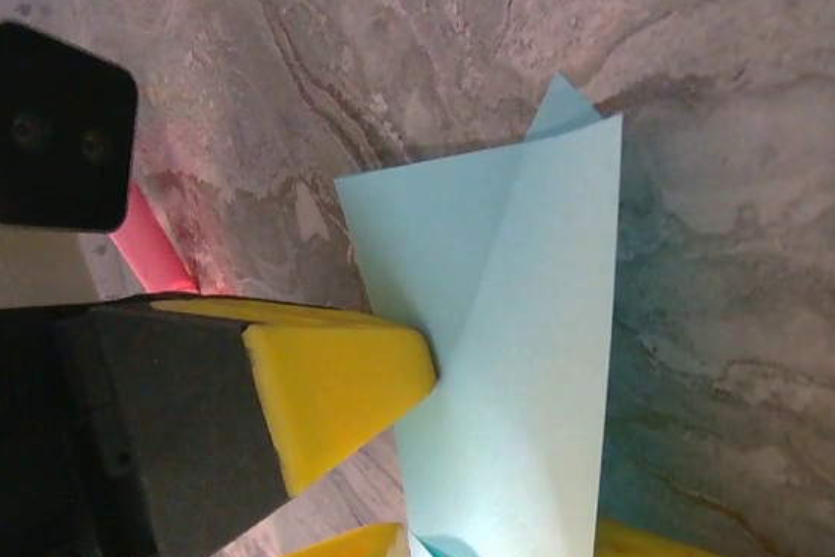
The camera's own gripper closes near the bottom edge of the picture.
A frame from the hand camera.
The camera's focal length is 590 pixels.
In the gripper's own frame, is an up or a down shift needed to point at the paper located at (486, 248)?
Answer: up
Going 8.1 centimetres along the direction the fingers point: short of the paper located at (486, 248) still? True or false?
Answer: false
